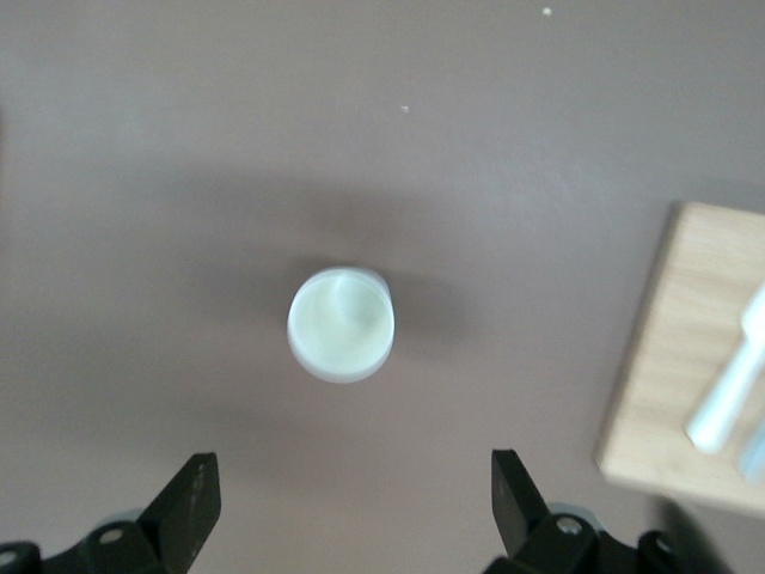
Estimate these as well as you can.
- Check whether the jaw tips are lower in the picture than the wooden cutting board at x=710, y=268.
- Yes.
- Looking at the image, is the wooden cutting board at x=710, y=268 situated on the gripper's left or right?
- My answer: right.
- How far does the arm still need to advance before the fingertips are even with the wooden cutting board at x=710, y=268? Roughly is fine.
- 20 cm along the approach axis.
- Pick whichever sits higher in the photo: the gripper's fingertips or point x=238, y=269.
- In the photo, point x=238, y=269 appears higher than the gripper's fingertips.
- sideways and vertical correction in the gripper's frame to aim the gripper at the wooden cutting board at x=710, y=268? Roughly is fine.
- Go 27 cm right and 5 cm up.
